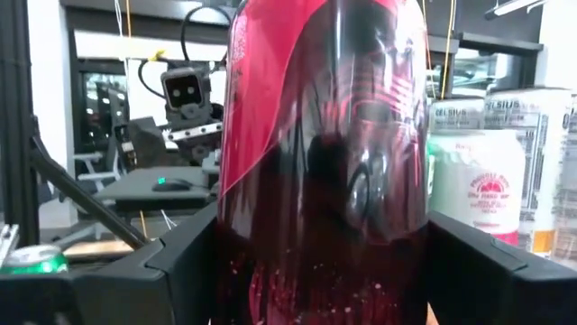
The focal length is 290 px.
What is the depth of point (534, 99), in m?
0.211
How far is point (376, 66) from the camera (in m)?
0.073
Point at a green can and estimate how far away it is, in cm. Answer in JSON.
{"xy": [34, 260], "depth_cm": 34.9}
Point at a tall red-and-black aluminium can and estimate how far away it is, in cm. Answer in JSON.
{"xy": [321, 227], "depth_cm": 6.9}
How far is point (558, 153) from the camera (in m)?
0.216
